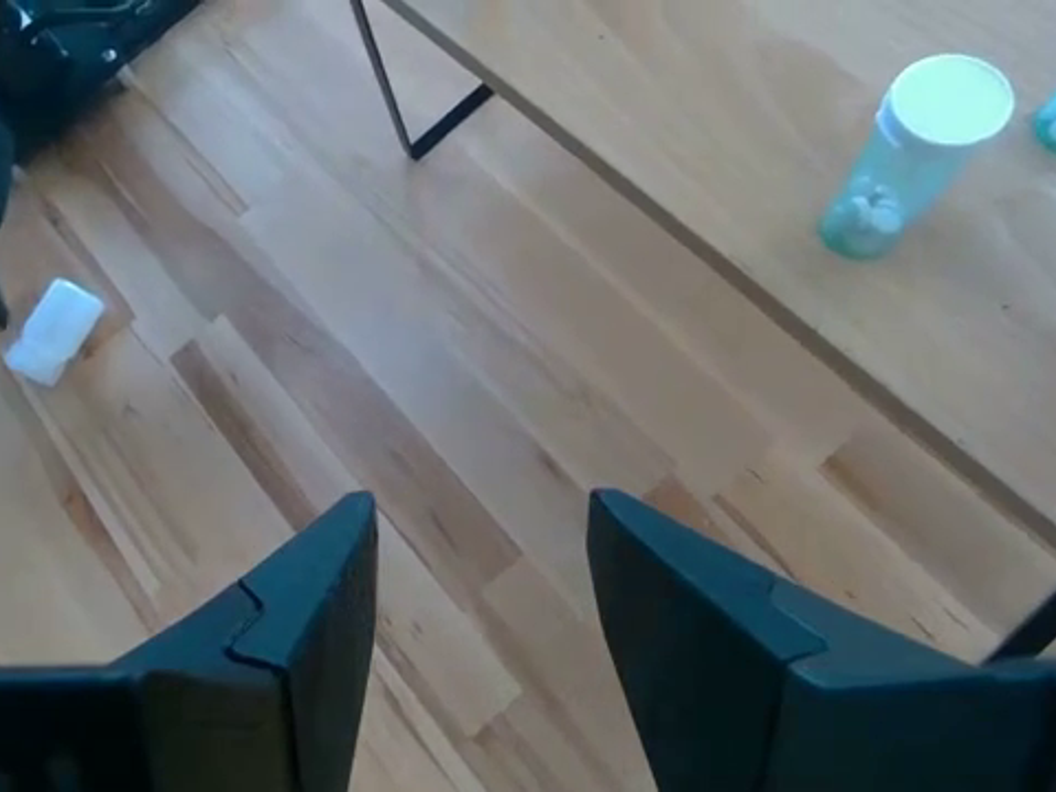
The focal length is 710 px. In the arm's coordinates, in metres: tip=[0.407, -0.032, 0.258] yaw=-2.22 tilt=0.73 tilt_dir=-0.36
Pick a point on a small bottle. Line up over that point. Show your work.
Small bottle: at (947, 106)
Where the gripper would land: (578, 604)
Error right in the image ≈ 0.104 m
Error up in the image ≈ 0.104 m
Image right, in the arm's axes = (cos(yaw), sin(yaw)) = (cos(-2.22), sin(-2.22)) = (-0.605, -0.797)
Image up, in the arm's axes = (-sin(yaw), cos(yaw)) = (0.797, -0.605)
Move = error right × image right + error up × image up = 0.104 × (-0.605, -0.797) + 0.104 × (0.797, -0.605) = (0.020, -0.146) m
Goal = tip + move = (0.407, -0.032) + (0.020, -0.146) = (0.427, -0.178) m
Length of the move = √(0.020² + (-0.146)²) = 0.147 m
Lined up to begin with (within 0.02 m)? 0.147 ≥ 0.02, so no
